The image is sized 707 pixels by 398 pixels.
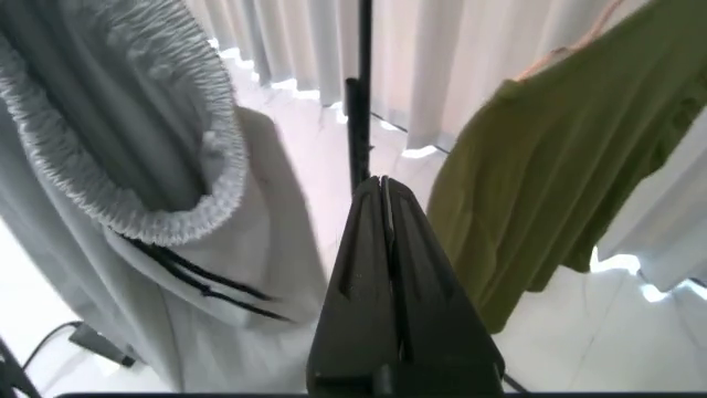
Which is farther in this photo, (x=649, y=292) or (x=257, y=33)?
(x=257, y=33)

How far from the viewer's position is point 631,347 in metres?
1.022

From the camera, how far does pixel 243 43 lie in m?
2.009

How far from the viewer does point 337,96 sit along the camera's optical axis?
1769 mm

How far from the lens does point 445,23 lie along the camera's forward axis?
1.196 meters

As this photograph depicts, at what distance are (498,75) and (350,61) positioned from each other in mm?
652

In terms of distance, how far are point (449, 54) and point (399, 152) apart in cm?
46.0

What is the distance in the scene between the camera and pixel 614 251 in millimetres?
1140

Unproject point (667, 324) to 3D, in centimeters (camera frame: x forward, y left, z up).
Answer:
(106.1, -95.4, -38.1)

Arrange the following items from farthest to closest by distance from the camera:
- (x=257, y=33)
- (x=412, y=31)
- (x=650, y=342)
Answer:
(x=257, y=33), (x=412, y=31), (x=650, y=342)

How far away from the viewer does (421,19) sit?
1186 mm

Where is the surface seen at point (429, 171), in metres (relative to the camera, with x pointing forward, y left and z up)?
(1.513, -0.331, 0.110)

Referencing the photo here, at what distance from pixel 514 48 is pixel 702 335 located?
1026 millimetres

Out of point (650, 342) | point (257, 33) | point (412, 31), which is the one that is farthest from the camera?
point (257, 33)

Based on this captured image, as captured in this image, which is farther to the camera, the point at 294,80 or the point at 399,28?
the point at 294,80

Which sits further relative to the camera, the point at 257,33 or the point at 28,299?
the point at 257,33

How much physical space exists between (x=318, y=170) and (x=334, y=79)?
1.578ft

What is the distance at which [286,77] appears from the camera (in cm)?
192.7

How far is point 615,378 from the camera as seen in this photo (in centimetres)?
97.5

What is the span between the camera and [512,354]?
1.030 m

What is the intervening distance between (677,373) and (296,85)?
184.3 centimetres

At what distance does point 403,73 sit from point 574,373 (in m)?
1.171

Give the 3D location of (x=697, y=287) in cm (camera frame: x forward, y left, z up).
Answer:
(112.7, -110.8, -28.8)
